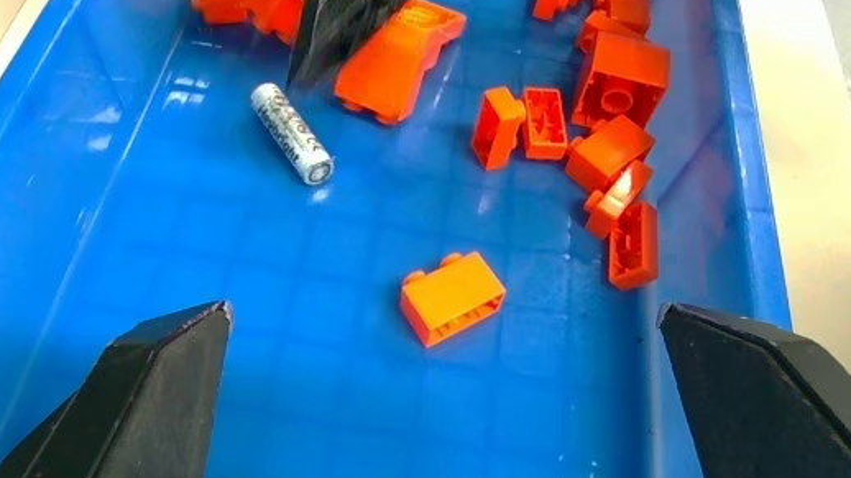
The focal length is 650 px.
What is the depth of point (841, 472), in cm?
6.3
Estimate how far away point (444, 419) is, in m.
0.20
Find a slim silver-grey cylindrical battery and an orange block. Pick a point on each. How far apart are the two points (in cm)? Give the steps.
Slim silver-grey cylindrical battery: at (271, 105), depth ≈ 24.4 cm
Orange block: at (447, 299), depth ≈ 20.9 cm
Offset across the image ≈ 9.7 cm
Depth offset = 24.4 − 20.9 = 3.5 cm
Distance = √(offset across the image² + depth offset²) = √(9.7² + 3.5²) = 10.3 cm
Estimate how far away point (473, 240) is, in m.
0.23
